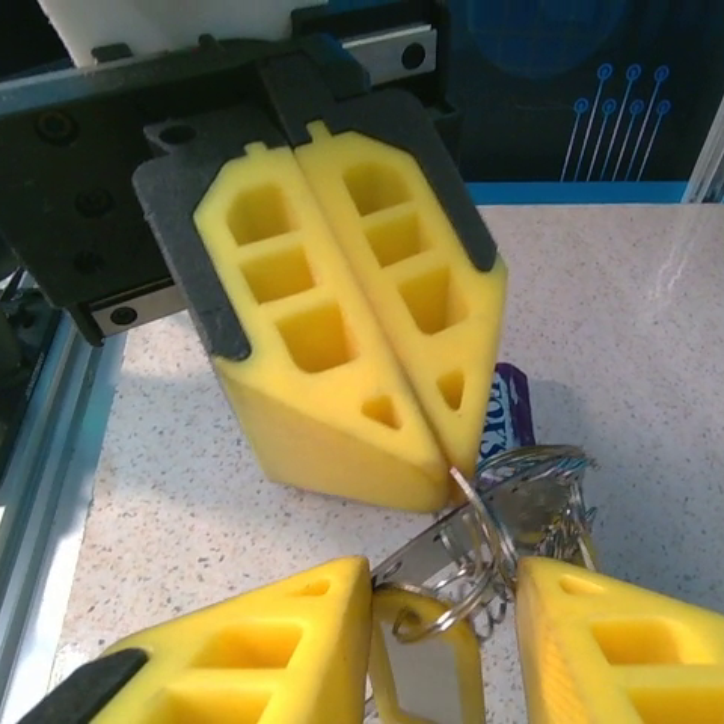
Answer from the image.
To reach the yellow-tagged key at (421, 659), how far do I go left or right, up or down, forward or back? 0.4 centimeters left, 1.7 centimeters down and 0.0 centimeters back
